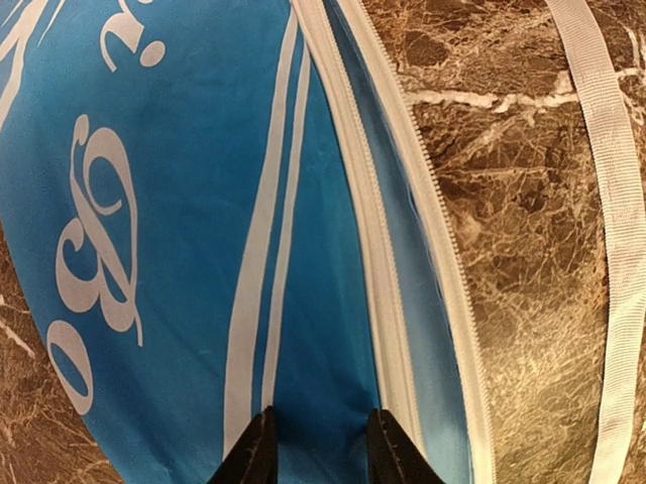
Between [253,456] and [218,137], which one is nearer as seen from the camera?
[253,456]

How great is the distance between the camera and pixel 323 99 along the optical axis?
0.368 feet

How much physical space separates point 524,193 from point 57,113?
0.695 feet

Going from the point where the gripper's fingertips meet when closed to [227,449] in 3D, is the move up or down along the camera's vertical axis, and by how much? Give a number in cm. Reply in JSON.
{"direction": "down", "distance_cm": 2.9}

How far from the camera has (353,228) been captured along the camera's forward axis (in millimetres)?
111

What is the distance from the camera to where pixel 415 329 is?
0.358 ft

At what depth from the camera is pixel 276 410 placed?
0.379 ft

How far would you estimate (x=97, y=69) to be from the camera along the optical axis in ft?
0.421

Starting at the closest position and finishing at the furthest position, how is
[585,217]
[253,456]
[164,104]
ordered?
[253,456] < [585,217] < [164,104]

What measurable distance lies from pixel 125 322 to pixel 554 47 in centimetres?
21.3

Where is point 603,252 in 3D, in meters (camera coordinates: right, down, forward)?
(0.111, 0.004, 0.101)

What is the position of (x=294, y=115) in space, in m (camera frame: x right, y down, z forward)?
(-0.007, -0.044, 0.114)

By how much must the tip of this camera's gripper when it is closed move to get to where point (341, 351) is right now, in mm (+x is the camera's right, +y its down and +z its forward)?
(7, -18, 19)

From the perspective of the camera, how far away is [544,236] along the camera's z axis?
10.5 centimetres

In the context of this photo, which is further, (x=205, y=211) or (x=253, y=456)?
(x=205, y=211)

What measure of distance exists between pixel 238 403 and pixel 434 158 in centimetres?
11.3

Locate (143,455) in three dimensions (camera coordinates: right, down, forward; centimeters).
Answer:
(-7.8, 9.8, 12.5)

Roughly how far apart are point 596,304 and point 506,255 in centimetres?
4.7

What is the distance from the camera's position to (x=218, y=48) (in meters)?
0.119

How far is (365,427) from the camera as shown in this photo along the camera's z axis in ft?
0.358

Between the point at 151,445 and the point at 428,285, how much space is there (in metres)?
0.135

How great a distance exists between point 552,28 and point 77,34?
23.0cm

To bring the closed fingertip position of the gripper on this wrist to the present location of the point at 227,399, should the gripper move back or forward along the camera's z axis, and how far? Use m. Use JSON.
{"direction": "forward", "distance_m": 0.027}

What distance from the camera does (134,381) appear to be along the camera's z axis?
12.7 cm

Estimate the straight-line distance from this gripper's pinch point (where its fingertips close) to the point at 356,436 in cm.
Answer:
2.6

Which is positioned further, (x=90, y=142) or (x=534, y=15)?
(x=90, y=142)

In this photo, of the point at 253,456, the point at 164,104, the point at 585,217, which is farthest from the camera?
the point at 164,104
